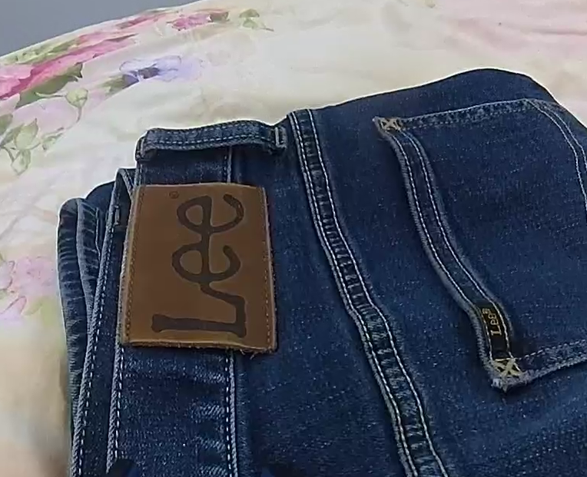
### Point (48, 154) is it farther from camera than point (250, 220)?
Yes

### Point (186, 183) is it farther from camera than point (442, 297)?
Yes

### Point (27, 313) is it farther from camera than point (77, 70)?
No

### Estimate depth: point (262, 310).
Estimated at 0.187 m.

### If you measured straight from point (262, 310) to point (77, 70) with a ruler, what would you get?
Best guess: 0.401 m.

